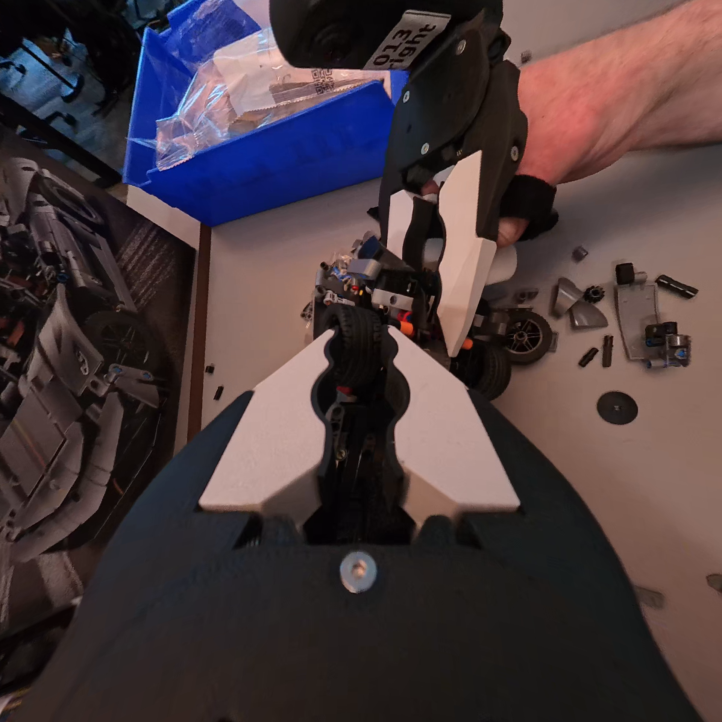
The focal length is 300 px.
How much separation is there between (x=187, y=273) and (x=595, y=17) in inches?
19.82

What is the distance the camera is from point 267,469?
0.229ft

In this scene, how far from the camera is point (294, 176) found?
321 mm

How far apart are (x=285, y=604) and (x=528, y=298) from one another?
0.916ft

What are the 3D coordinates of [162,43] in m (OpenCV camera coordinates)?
(-0.236, -0.378, 0.360)

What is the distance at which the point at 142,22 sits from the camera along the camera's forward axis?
6.788 ft

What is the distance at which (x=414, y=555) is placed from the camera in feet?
0.168

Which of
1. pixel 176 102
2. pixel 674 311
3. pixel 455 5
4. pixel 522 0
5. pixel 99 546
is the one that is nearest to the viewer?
pixel 455 5

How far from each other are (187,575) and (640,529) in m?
0.284

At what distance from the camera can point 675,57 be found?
0.154 metres

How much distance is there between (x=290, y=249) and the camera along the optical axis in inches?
14.04

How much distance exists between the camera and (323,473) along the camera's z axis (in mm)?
70

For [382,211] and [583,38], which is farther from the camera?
[583,38]

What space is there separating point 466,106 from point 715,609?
0.330m

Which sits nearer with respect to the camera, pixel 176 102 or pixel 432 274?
pixel 432 274

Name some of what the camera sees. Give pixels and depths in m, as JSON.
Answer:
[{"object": "blue plastic bin", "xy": [273, 172], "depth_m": 0.313}, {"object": "table", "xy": [254, 273], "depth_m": 0.368}]

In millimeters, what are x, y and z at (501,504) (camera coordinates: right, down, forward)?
(29, 30, 63)

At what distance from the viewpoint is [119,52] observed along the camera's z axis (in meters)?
1.896
